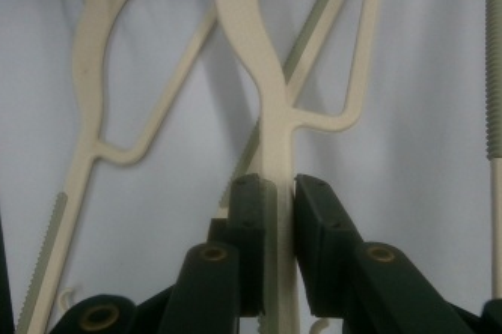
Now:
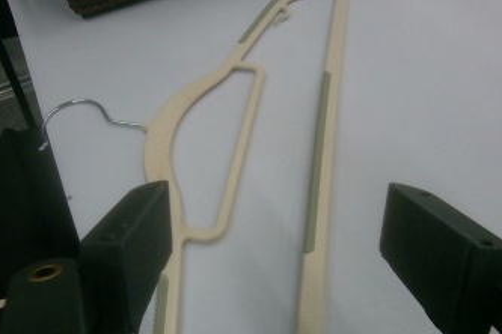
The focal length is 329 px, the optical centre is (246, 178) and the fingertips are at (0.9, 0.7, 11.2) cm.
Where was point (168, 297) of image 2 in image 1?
[63, 217]
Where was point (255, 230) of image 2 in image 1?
[178, 163]
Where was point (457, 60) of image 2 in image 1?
out of view
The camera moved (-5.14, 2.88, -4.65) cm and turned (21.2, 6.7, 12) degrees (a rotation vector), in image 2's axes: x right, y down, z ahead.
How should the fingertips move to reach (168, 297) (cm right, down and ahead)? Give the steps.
Match in image 1: (63, 217)
Lens distortion: small
With the camera's turn undone = (63, 217) rotated by (-21.2, -6.7, -12) degrees = (4, 416)
Shift in x = 4 - 168 = -164 px
Pixels from centre = 4 - 246 = -242 px
Depth = (focal length * move right - pixels from centre * move ahead) / shift = (329 * (-5.14) - (-242) * (-4.65)) / (-164) = (-1691.06 - 1125.3) / (-164) = -2816.36 / (-164) = 17.2 cm
Right of the camera = (x - centre x) * depth / focal length = (168 - 246) * 17.2 / 329 = -4.1 cm
Down from the camera = (y - centre y) * depth / focal length = (297 - 178) * 17.2 / 329 = 6.2 cm
Offset = (right, down, depth) - fingertips = (-4.1, 6.2, 17.2) - (0.9, 0.7, 11.2) = (-5.0, 5.5, 6.0) cm
Would the fingertips close on that exact spot? no
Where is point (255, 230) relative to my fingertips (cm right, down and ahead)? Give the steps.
Match in image 1: (178, 163)
Lens distortion: small
With the camera's turn undone = (178, 163) rotated by (-21.2, -6.7, -12) degrees = (143, 310)
Shift in x = 143 - 255 = -112 px
Pixels from centre = 143 - 246 = -103 px
Depth = (focal length * move right - pixels from centre * move ahead) / shift = (329 * (-5.14) - (-103) * (-4.65)) / (-112) = (-1691.06 - 478.95) / (-112) = -2170.01 / (-112) = 19.4 cm
Right of the camera = (x - centre x) * depth / focal length = (255 - 246) * 19.4 / 329 = 0.5 cm
Down from the camera = (y - centre y) * depth / focal length = (230 - 178) * 19.4 / 329 = 3.1 cm
Offset = (right, down, depth) - fingertips = (0.5, 3.1, 19.4) - (0.9, 0.7, 11.2) = (-0.4, 2.4, 8.2) cm
Would the fingertips close on that exact spot? no
